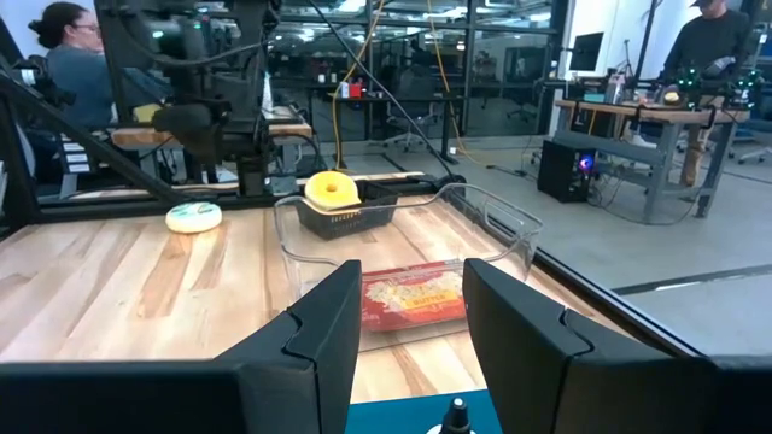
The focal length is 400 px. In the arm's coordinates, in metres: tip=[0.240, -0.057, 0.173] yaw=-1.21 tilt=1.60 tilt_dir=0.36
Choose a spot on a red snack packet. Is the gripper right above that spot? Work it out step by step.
Red snack packet: at (411, 294)
Going straight down, the gripper lands: below the picture
Offset right in the picture ≈ 0.014 m
Offset up in the picture ≈ 0.265 m
Picture right, in the arm's axes = (cos(yaw), sin(yaw)) = (cos(-1.21), sin(-1.21)) = (0.353, -0.936)
Picture up, in the arm's axes = (-sin(yaw), cos(yaw)) = (0.936, 0.353)
Move = offset right × picture right + offset up × picture up = 0.014 × (0.353, -0.936) + 0.265 × (0.936, 0.353) = (0.253, 0.080) m
Target = tip + move = (0.240, -0.057) + (0.253, 0.080) = (0.493, 0.023) m
Length of the move = √(0.253² + 0.080²) = 0.265 m
Lined up (within 0.02 m)? 0.265 ≥ 0.02, so no
